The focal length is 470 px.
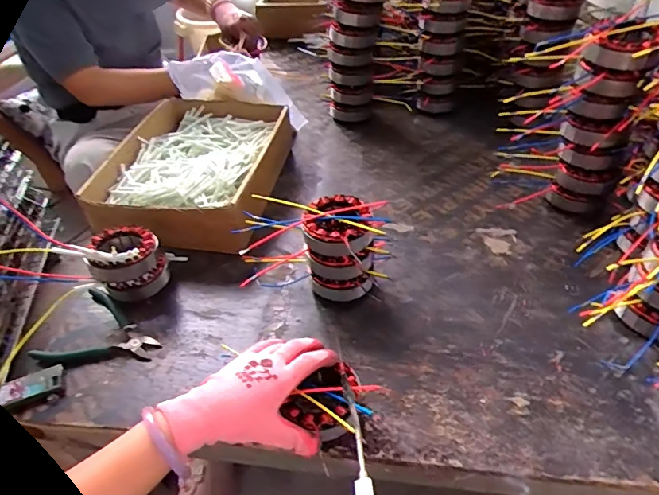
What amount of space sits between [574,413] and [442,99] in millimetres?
674

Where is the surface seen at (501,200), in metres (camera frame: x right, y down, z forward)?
(0.275, -0.076, 0.761)

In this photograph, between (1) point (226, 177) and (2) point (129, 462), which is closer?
(2) point (129, 462)

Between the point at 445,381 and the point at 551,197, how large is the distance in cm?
37.1

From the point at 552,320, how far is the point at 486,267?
4.38 inches

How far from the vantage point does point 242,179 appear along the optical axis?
702 millimetres

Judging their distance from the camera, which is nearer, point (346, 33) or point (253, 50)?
point (346, 33)

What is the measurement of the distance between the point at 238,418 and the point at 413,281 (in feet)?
1.03

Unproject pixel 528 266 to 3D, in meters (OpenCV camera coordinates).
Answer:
(0.275, 0.027, 0.657)

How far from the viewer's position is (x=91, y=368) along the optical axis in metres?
0.58

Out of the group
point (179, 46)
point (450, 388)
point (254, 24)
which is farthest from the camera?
point (179, 46)

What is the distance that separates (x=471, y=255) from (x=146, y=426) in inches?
18.53

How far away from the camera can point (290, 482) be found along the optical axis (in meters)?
0.99

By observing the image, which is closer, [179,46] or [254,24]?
[254,24]

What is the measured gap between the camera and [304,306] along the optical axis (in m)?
0.63

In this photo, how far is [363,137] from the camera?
3.119 ft

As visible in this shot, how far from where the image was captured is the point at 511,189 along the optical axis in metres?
0.78

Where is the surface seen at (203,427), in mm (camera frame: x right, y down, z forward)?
(-108, 155, 408)

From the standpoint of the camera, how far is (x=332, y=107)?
3.187ft

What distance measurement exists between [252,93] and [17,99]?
77.7 cm

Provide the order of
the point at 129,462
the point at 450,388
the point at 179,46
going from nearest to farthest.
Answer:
the point at 129,462 → the point at 450,388 → the point at 179,46

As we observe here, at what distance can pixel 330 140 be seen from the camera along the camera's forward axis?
0.95 m

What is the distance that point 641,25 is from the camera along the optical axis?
22.40 inches
